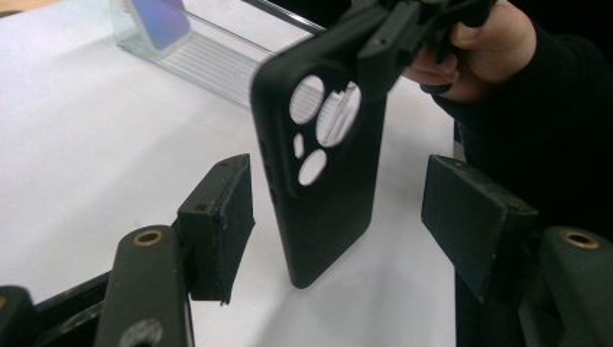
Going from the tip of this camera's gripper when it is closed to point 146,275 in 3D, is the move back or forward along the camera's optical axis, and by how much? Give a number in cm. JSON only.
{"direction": "back", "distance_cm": 5.1}

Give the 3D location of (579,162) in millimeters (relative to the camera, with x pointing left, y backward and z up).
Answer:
(-203, -232, 8)

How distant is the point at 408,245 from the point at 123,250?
257 mm

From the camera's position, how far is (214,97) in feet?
1.079

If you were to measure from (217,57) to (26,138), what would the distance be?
207 millimetres

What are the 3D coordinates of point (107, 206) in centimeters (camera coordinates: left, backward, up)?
(14.2, -22.2, -2.3)

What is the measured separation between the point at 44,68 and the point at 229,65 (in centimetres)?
17.4

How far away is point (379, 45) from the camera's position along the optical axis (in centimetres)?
11.4

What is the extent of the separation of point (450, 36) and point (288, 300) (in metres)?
0.197

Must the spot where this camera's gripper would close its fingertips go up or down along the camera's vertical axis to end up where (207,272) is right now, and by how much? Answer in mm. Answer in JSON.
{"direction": "down", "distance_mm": 22}

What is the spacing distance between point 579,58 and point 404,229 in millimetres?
179

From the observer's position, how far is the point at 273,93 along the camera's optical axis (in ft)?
0.328

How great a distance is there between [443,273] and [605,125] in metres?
0.161

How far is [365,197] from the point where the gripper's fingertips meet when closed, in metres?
0.103

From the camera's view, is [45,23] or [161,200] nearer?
[161,200]

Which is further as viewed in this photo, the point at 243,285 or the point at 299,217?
the point at 243,285

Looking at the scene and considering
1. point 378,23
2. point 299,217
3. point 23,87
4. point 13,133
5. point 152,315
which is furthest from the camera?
point 23,87

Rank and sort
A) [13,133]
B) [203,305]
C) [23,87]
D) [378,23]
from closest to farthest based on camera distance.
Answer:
[378,23] → [203,305] → [13,133] → [23,87]

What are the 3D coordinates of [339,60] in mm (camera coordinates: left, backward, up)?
(-12, -114, 42)

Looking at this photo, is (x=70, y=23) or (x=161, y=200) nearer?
(x=161, y=200)

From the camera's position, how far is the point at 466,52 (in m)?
0.208

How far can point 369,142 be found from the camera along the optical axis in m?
0.170

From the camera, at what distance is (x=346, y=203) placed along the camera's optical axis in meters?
0.188

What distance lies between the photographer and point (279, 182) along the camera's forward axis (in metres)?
0.126

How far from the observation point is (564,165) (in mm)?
236

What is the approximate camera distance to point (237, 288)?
213 millimetres

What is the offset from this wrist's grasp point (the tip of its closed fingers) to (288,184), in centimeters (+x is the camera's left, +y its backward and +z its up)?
(1.7, -1.6, -0.2)
